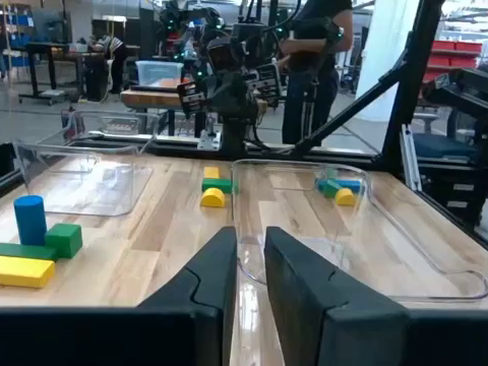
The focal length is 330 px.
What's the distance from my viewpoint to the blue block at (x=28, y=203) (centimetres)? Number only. 36.8
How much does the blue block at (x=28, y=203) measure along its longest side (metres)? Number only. 0.057
